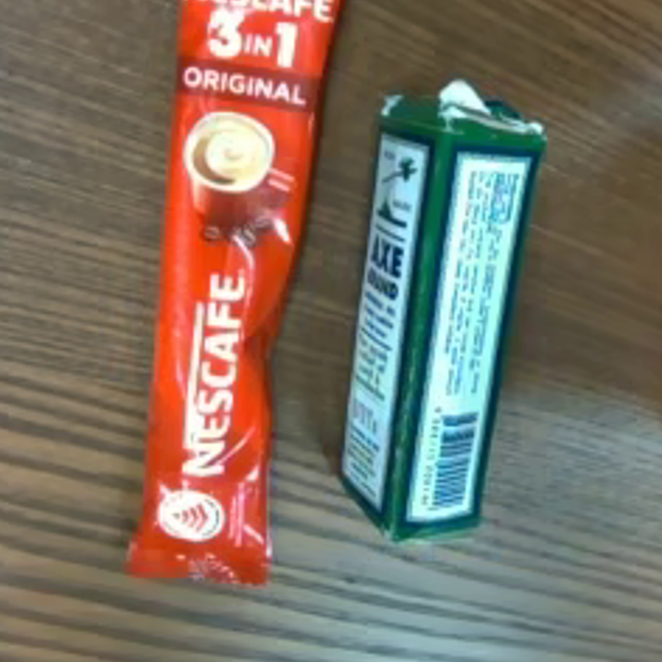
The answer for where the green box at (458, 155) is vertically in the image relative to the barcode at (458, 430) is up.
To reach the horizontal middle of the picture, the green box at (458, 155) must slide left.
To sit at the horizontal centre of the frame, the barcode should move left.
